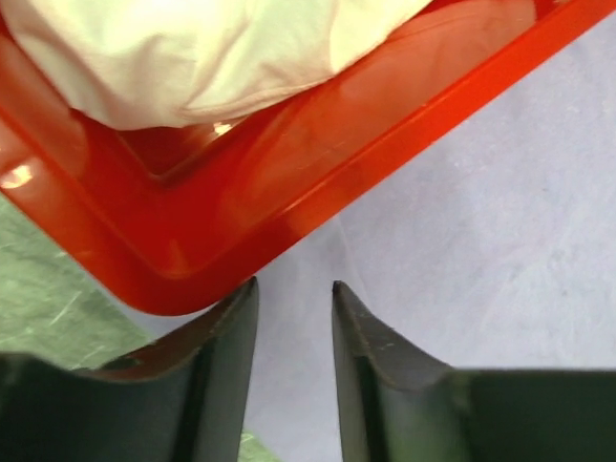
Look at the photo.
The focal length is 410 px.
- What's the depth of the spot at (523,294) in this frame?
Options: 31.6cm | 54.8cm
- 31.6cm
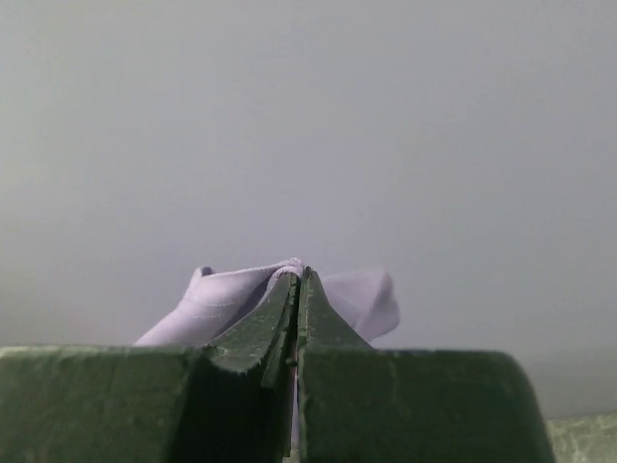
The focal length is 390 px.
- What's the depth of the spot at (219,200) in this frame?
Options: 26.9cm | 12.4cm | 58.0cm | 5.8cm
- 58.0cm
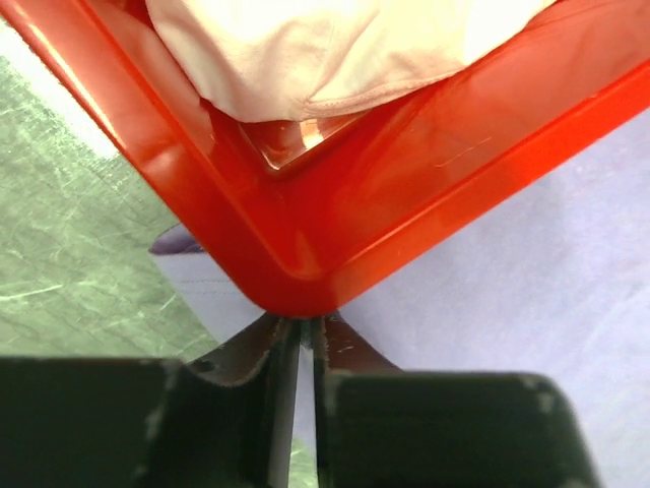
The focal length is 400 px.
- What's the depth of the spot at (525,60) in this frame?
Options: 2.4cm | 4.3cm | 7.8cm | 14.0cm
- 14.0cm
